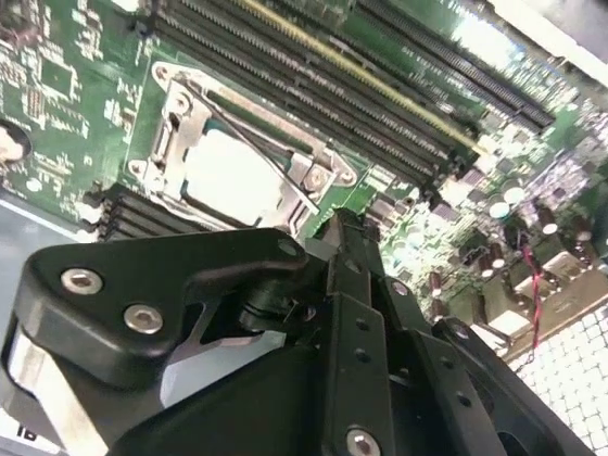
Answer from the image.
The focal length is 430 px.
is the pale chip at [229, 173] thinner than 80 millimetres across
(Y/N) Y
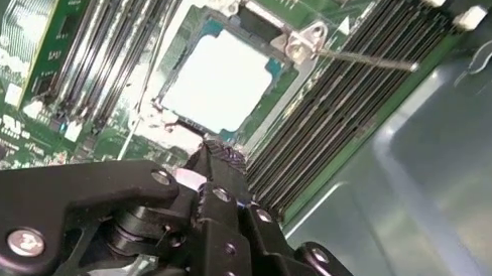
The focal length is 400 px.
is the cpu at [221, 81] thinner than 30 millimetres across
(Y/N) N
